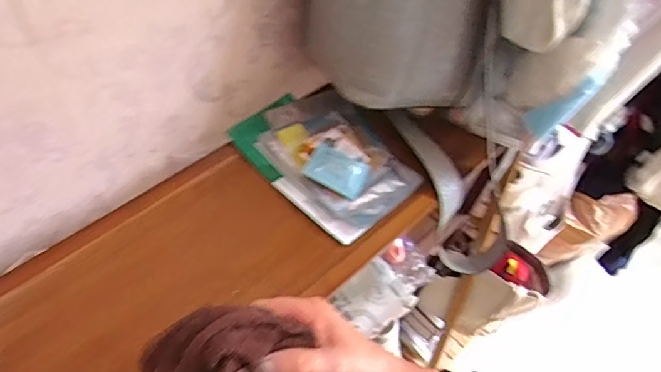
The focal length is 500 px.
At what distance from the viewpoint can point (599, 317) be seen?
5.156ft

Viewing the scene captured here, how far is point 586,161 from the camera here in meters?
1.061

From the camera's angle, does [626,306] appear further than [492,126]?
Yes

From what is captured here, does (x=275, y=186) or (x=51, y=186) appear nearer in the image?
(x=51, y=186)

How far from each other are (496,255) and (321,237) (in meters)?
0.255

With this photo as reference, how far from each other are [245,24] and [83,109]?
198 millimetres

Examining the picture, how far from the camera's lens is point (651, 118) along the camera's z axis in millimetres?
1046

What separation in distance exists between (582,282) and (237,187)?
133.3 centimetres

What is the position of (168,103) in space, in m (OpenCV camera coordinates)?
(-0.179, -0.091, 0.540)

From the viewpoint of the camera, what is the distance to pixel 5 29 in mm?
369

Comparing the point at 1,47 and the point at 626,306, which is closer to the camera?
the point at 1,47

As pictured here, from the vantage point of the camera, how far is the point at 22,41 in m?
0.384

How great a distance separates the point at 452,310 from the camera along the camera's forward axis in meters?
1.087

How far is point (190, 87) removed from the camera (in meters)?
0.550

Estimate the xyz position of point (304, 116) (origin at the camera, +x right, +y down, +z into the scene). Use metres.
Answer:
(-0.033, -0.087, 0.625)

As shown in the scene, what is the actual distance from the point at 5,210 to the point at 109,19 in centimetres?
21.5

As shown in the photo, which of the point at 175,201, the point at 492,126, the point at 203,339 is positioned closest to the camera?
the point at 203,339

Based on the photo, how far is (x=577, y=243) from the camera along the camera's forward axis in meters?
1.158

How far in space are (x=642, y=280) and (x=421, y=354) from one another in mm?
838

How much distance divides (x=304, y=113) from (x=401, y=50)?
15.5 centimetres

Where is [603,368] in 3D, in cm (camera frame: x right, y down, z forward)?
(86.0, 58.0, 161.3)

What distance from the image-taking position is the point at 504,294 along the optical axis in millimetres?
952

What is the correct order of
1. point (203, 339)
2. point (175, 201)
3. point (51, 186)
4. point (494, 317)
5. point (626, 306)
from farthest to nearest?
point (626, 306), point (494, 317), point (175, 201), point (51, 186), point (203, 339)
